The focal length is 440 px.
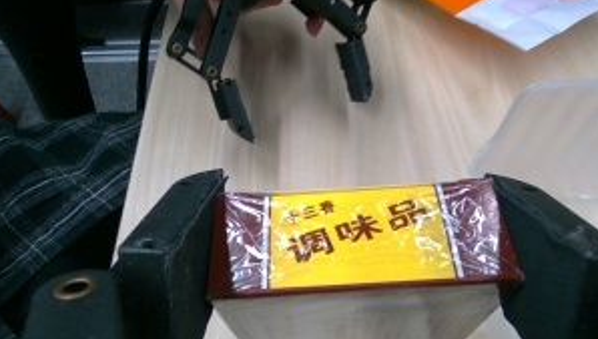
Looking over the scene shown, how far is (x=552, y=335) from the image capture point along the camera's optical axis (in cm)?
7.3

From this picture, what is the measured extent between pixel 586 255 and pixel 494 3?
297 millimetres

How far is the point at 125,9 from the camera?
1.25 meters

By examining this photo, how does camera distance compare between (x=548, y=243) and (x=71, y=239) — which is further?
(x=71, y=239)

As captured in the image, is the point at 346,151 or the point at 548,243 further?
the point at 346,151

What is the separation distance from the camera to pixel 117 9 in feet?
4.12

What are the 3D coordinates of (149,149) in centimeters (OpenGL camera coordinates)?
(-10.2, 1.4, -30.0)

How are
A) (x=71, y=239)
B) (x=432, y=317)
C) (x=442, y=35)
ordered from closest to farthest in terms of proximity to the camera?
1. (x=432, y=317)
2. (x=71, y=239)
3. (x=442, y=35)

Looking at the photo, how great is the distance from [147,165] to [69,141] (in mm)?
116

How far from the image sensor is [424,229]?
84mm

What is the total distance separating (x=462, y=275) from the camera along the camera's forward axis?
0.08 m

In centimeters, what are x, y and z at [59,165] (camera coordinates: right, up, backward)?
(-18.5, 0.3, -34.0)

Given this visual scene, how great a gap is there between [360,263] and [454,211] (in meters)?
0.02

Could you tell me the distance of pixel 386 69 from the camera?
1.105ft

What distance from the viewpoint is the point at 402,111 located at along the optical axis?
31.3cm

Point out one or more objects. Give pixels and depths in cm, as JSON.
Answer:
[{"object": "seasoning box", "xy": [356, 247], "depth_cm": 8.3}]

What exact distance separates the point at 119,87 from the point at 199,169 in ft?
3.11

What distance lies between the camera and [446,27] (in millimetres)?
361
